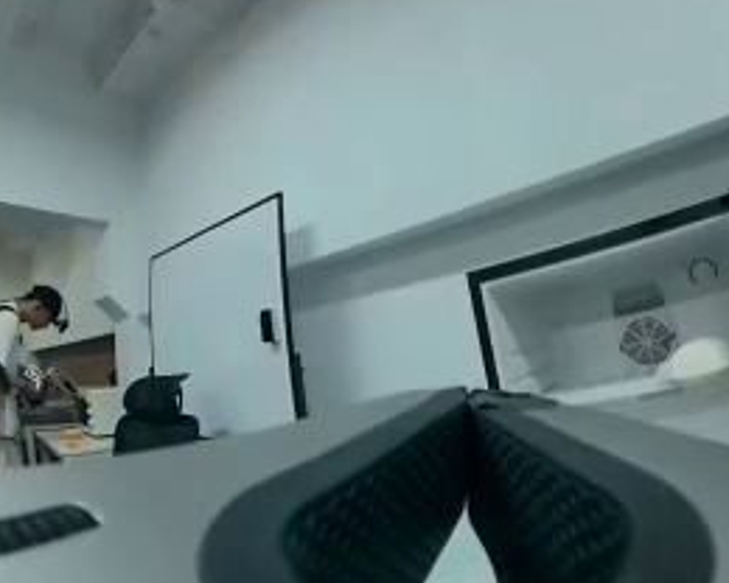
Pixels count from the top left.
Input: Tell me the distance between the surface at column 228, row 326 and the surface at column 273, row 245. Give it in m. Number only.
Output: 0.43
Input: Estimate depth: the surface at column 318, row 287. Give it in m. Number only.
Output: 1.85
Input: what is distance of the surface at column 273, row 245 to the camera
Give it in m. Number only.
Output: 1.56
Input: Depth reading at the surface at column 127, row 169? Give it in m. Number only.
Output: 3.16
Input: Is it the surface at column 228, row 326 or the surface at column 430, row 9 that's farther from the camera?
Output: surface at column 228, row 326
Input: Depth reading at the surface at column 419, row 312? Give it in m. Number only.
Output: 1.48
